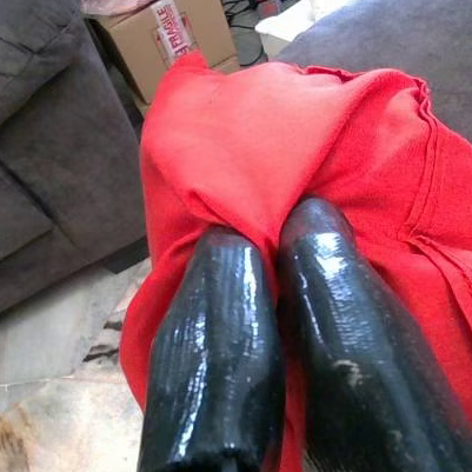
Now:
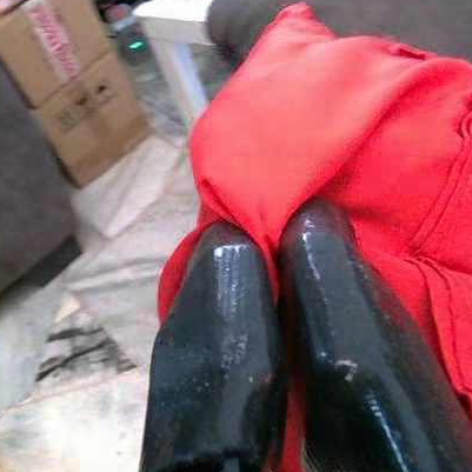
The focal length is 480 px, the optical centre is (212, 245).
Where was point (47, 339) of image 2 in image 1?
[104, 325]
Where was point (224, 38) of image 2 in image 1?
hidden
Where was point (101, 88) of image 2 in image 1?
hidden
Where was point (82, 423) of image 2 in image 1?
[106, 416]
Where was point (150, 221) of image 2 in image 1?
hidden
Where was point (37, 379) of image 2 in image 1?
[84, 360]
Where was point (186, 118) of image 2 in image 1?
hidden
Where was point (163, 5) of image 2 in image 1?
[284, 23]
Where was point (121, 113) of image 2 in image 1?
hidden
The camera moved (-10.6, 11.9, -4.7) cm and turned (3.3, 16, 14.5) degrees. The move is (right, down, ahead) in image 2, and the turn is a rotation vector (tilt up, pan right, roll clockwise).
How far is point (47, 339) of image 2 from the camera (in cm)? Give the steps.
In image 1: (104, 325)
Lens distortion: small
With the camera's turn undone = (104, 325) rotated by (-3.3, -16, -14.5) degrees = (-20, 409)
Shift in y = 409 − 339 = 70 px
Pixels from centre = 409 − 245 = 164 px
Depth = (focal length × move down − pixels from centre × move ahead) / shift = (480 × 11.9 − 164 × (-4.7)) / 70 = (5712 − (-770.8)) / 70 = 6482.8 / 70 = 92.6 cm
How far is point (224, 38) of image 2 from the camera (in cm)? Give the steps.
In image 1: hidden, so can't triangulate
Depth by eye ≈ 41.5 cm
